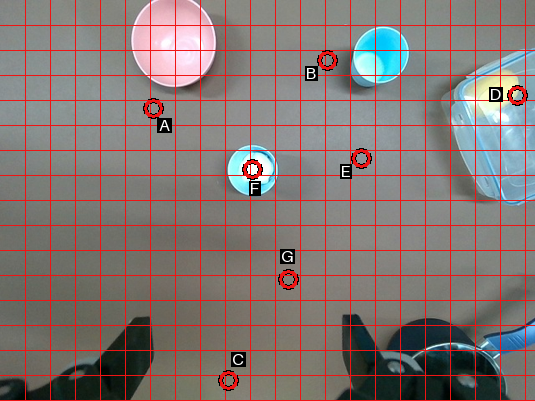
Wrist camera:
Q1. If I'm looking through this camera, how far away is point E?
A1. 21.8 in

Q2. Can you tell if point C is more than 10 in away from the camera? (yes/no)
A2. yes

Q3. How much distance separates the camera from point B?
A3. 21.0 in

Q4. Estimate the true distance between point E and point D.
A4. 9.3 in

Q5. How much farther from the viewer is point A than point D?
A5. 3.8 in

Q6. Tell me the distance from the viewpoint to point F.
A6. 21.7 in

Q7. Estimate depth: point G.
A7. 23.6 in

